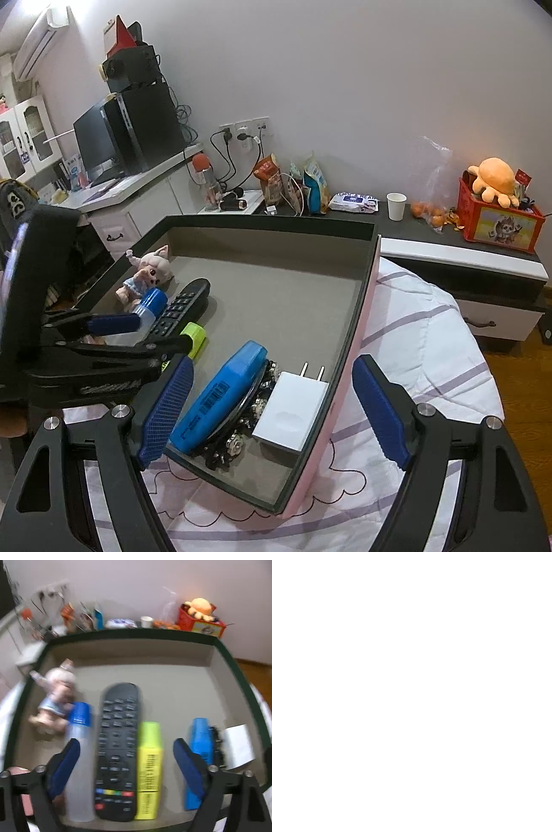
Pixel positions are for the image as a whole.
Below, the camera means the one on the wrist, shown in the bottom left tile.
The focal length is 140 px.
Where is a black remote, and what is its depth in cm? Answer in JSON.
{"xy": [117, 746], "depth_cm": 13.2}
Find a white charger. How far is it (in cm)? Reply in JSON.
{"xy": [238, 746], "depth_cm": 11.7}
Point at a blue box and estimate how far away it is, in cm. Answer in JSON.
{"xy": [201, 741], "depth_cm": 12.9}
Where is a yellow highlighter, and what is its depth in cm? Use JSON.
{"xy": [149, 768], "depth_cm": 12.0}
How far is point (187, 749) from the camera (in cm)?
9.1
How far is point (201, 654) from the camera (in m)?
0.20
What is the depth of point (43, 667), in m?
0.17
